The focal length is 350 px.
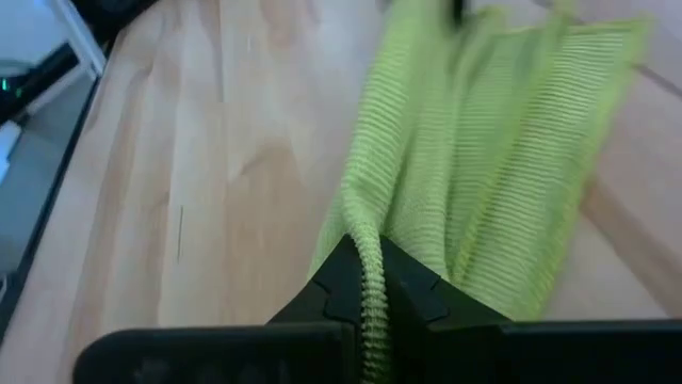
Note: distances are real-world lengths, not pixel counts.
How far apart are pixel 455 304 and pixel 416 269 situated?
17mm

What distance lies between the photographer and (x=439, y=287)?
0.072 m

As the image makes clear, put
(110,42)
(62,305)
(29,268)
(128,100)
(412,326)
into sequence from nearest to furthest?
(412,326) < (62,305) < (29,268) < (128,100) < (110,42)

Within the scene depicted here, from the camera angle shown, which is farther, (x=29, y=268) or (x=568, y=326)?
(x=29, y=268)

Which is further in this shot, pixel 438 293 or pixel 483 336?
pixel 438 293

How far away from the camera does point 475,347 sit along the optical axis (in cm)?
4.4

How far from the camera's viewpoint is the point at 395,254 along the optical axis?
0.092m

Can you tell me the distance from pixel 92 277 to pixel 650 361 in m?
0.213

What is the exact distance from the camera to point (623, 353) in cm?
3.6

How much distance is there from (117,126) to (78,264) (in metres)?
0.102

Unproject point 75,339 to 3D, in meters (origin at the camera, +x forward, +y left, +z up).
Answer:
(0.161, 0.123, -0.069)

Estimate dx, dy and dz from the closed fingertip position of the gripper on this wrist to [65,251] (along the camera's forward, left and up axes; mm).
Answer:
(92, 170, -16)

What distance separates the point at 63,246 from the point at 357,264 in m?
0.207

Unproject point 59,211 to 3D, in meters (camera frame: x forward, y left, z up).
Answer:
(0.228, 0.185, -0.013)

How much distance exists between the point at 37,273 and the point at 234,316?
6.56 inches

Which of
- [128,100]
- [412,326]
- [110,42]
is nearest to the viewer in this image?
[412,326]

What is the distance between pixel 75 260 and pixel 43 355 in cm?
4.8

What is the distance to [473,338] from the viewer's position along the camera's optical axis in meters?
0.045

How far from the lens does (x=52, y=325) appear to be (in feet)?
0.572

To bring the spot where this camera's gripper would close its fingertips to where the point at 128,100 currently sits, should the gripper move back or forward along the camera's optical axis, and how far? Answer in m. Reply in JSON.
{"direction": "forward", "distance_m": 0.146}

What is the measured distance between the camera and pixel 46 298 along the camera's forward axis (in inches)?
7.44

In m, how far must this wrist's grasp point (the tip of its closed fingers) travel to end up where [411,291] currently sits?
0.039

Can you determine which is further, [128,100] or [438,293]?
[128,100]

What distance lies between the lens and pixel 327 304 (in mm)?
64

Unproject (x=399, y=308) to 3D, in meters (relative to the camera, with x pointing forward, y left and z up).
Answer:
(0.074, -0.013, -0.025)

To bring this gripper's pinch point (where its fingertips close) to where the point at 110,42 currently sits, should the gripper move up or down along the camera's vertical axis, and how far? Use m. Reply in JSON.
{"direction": "up", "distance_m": 0.165}

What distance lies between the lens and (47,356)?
0.165 metres
